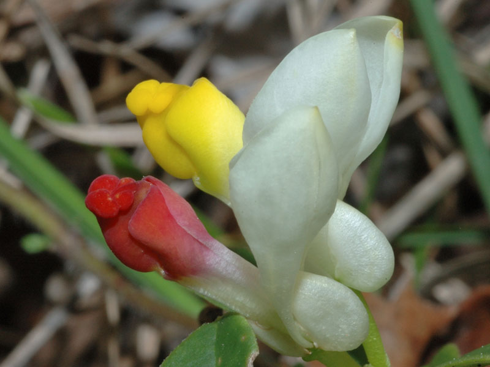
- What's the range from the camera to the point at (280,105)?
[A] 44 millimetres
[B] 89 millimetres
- [A]
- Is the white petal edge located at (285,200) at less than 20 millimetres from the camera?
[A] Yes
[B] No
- [B]
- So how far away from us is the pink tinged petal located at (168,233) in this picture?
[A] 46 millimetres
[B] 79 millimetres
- [A]
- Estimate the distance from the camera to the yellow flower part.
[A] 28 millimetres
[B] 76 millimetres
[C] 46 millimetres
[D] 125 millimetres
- [C]
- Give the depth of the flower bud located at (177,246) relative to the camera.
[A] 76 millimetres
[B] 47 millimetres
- [B]
